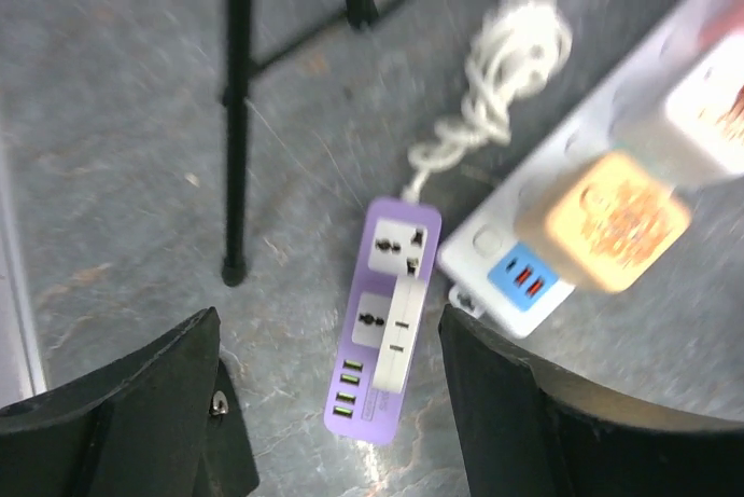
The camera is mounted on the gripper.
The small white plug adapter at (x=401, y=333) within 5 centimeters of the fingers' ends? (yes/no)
no
